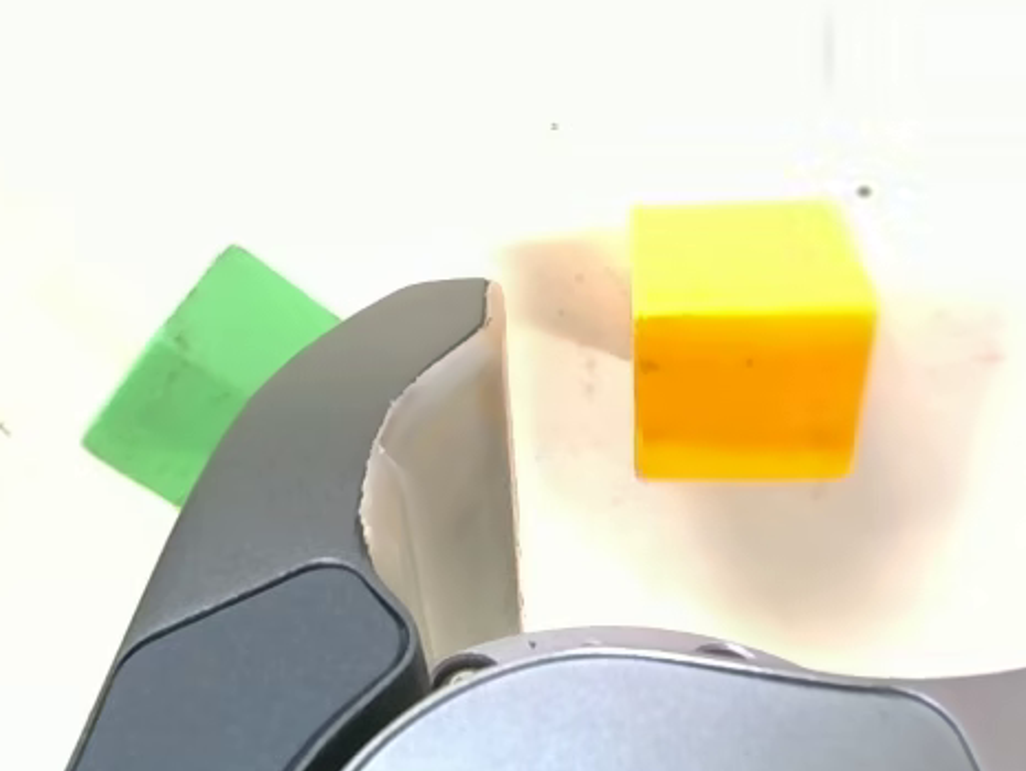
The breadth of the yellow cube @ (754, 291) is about 4.0 centimetres.
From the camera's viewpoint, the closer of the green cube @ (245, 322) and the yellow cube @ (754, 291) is the yellow cube.
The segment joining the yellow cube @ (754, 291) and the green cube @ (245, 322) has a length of 10.2 centimetres.
